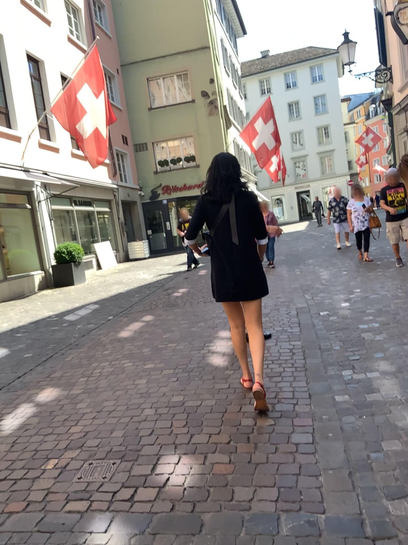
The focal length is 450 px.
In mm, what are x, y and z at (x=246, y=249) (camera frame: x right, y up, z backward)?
(279, 146, -3047)

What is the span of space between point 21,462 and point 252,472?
1.39 m

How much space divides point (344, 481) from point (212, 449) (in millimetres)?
737

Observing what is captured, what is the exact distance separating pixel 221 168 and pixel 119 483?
1.96 metres

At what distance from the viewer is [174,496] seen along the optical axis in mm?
2170

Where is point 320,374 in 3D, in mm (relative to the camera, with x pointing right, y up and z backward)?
(902, -805, -3535)

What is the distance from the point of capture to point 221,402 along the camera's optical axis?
320cm

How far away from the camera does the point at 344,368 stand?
3584 mm

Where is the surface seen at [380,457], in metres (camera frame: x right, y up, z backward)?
(0.89, -0.94, -2.30)

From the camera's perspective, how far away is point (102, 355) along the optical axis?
4820mm

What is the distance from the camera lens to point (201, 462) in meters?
2.44

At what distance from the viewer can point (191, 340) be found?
499 cm

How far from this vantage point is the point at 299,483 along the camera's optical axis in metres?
2.18

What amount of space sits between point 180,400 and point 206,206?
1.41 metres

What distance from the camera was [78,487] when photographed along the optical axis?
2.34 meters

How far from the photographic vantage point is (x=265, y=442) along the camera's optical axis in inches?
101
